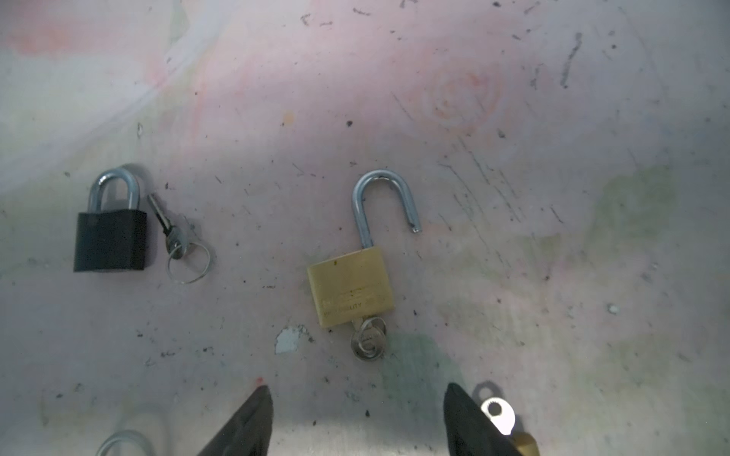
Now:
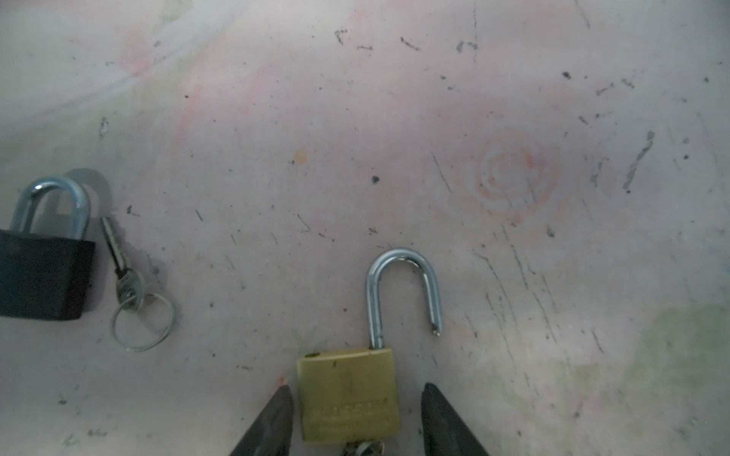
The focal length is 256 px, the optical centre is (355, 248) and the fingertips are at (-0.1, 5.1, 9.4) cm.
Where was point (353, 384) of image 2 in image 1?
[352, 275]
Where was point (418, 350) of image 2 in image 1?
[404, 249]
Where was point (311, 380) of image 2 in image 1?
[319, 278]
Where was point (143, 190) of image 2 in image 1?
[174, 169]
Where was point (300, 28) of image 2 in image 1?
[273, 21]
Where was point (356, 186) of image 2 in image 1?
[334, 132]
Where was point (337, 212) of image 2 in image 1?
[322, 155]
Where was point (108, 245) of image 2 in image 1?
[156, 213]
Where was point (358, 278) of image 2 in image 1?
[347, 202]
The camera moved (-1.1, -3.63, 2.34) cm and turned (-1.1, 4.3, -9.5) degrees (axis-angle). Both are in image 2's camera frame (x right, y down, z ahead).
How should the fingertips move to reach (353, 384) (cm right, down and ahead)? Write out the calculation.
In image 1: (352, 275)
Lens distortion: small
Without the rotation = (352, 275) rotated by (1.1, -4.3, 9.5) degrees = (329, 268)
Disparity in y = 268 − 384 = -116 px
Pixels from centre = 268 − 248 = 20 px
Depth = (focal length × move down − pixels from centre × move ahead) / disparity = (256 × (-3.63) − 20 × 2.34) / (-116) = (-929.28 − 46.8) / (-116) = -976.08 / (-116) = 8.4 cm
Right of the camera ≈ -0.1 cm
Down from the camera ≈ 4.1 cm
From the fingertips = (right, down, depth) − fingertips = (-0.1, 4.1, 8.4) − (-0.1, 5.1, 9.4) = (0.0, -1.0, -1.0) cm
Between the fingers? maybe
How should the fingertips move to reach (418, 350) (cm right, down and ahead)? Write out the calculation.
In image 1: (404, 249)
Lens distortion: small
Without the rotation = (404, 249) rotated by (1.1, -4.3, 9.5) degrees = (384, 251)
Disparity in y = 251 − 350 = -99 px
Pixels from centre = 251 − 248 = 3 px
Depth = (focal length × move down − pixels from centre × move ahead) / disparity = (256 × (-3.63) − 3 × 2.34) / (-99) = (-929.28 − 7.02) / (-99) = -936.3 / (-99) = 9.5 cm
Right of the camera ≈ 2.4 cm
Down from the camera ≈ 3.5 cm
From the fingertips = (right, down, depth) − fingertips = (2.4, 3.5, 9.5) − (-0.1, 5.1, 9.4) = (2.5, -1.6, 0.1) cm
Between the fingers? maybe
